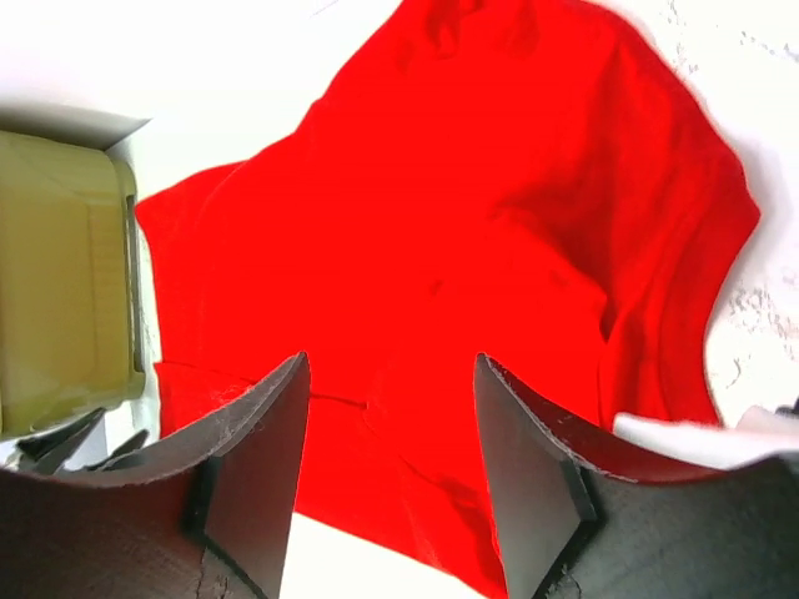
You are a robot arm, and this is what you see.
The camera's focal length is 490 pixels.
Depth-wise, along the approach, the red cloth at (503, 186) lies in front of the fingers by 14 cm.
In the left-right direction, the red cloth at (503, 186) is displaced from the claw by 6 cm right.
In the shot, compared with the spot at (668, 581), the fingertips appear higher.
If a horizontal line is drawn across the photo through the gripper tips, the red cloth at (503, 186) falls above it.
